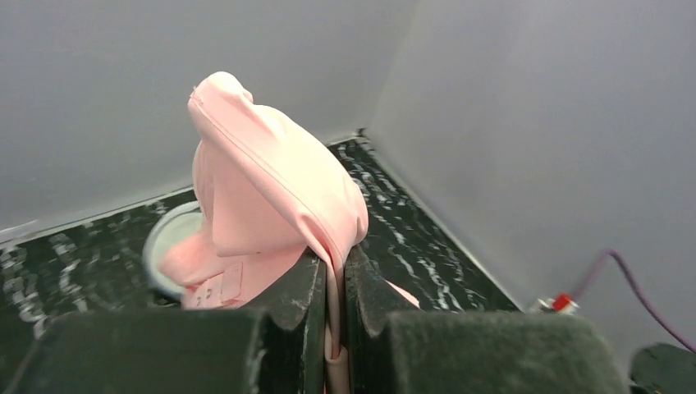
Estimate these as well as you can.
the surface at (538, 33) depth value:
57.8 centimetres
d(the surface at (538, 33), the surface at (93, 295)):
81.9 centimetres
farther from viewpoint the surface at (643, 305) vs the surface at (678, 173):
the surface at (643, 305)
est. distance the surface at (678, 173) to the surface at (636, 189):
5.3 centimetres
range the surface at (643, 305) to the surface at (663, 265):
8.4 centimetres
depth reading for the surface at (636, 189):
53.7 centimetres
